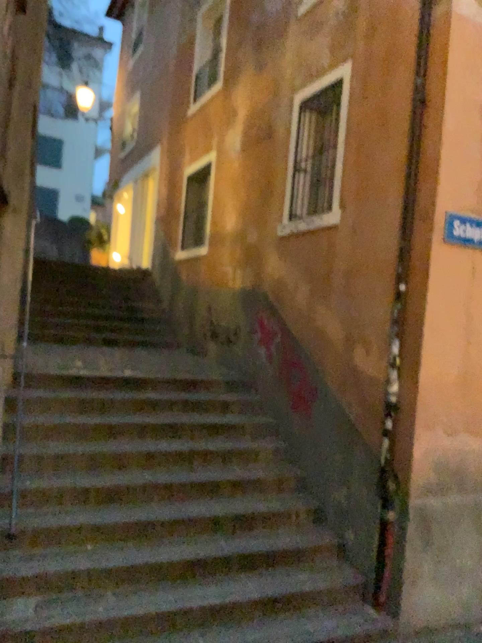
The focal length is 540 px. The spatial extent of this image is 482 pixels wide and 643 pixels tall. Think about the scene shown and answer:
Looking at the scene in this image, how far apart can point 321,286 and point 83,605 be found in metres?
3.09

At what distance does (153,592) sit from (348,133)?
12.7ft

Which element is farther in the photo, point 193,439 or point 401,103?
point 193,439

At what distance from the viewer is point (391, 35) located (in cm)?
423

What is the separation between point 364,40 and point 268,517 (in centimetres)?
401

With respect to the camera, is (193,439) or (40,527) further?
(193,439)

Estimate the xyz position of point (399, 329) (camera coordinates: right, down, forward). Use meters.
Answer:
(1.15, 0.11, 3.91)

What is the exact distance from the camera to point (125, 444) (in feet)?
14.7

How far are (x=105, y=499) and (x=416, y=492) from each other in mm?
2274

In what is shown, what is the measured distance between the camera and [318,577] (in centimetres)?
387

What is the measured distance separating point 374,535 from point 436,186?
100 inches

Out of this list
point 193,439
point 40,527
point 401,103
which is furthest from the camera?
point 193,439

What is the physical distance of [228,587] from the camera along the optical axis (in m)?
3.58

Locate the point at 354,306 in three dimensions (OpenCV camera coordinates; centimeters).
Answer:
(93, -7, 444)

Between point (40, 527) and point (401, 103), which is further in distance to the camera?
point (401, 103)

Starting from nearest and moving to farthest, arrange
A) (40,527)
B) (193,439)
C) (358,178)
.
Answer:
(40,527) → (358,178) → (193,439)

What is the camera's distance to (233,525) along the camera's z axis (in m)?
4.18

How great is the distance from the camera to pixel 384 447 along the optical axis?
4.01 metres

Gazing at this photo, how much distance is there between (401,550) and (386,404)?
101cm

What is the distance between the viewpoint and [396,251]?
13.1 ft

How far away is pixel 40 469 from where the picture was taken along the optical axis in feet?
13.6

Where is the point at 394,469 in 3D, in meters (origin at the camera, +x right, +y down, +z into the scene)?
(1.08, 1.09, 3.81)

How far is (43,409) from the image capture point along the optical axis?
4469mm
